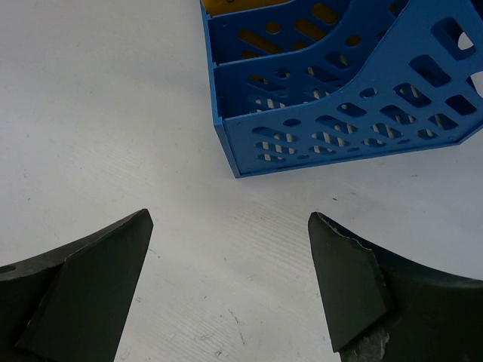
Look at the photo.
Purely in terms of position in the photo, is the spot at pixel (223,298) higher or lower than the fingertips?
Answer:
lower
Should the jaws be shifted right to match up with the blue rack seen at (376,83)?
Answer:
yes
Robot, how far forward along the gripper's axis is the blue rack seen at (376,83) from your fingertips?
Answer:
10.1 cm
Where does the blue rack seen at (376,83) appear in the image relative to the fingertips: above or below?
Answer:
above
